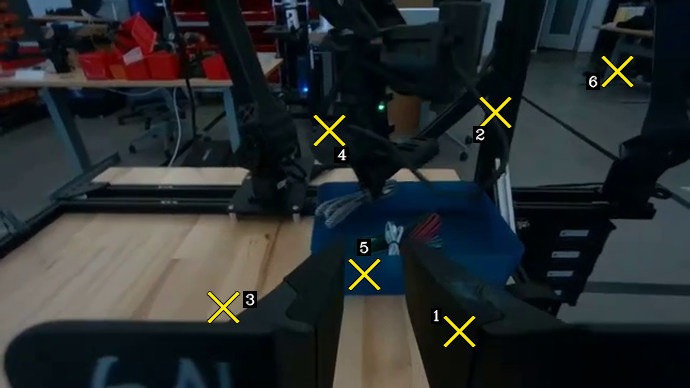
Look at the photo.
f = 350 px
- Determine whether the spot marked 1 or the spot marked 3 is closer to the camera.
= spot marked 1
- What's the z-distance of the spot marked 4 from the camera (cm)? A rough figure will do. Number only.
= 41
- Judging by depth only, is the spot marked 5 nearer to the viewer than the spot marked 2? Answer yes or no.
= Yes
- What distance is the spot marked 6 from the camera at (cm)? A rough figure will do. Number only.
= 452
